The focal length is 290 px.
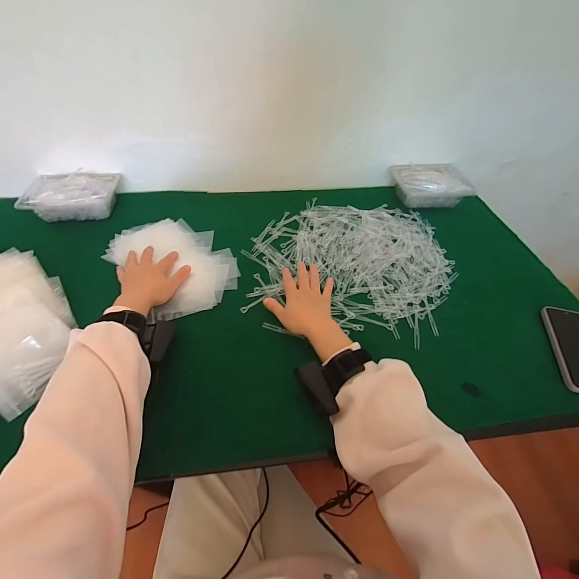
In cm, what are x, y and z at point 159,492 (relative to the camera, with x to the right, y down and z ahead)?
(-22.6, 35.2, 50.8)

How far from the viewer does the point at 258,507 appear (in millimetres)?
517

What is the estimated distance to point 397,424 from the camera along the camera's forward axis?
34.4 centimetres

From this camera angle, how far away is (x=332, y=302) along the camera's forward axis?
1.717 ft

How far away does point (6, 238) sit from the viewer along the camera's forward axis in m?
0.611

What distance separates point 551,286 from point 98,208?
0.933 meters

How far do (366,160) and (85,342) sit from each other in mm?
728

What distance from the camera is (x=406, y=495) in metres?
0.285

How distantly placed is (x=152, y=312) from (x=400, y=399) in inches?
15.88

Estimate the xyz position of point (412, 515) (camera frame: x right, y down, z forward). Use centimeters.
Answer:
(11.4, 20.8, 26.9)

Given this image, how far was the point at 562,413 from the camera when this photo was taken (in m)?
0.483

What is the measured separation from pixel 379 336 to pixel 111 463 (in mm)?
396

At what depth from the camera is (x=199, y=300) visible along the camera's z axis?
0.513 meters

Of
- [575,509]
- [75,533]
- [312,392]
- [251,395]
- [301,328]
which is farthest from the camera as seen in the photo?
[575,509]

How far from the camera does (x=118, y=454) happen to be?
0.289 metres

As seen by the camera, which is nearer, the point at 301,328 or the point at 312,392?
the point at 312,392

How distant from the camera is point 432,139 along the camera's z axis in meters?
0.724

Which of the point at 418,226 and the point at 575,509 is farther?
the point at 575,509

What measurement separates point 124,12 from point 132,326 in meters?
0.751

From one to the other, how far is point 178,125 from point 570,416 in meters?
1.029

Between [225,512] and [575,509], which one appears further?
[575,509]

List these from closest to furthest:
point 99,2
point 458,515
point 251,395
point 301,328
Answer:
point 458,515
point 301,328
point 251,395
point 99,2

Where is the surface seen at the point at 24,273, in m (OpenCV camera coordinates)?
(-0.431, -0.025, 0.476)
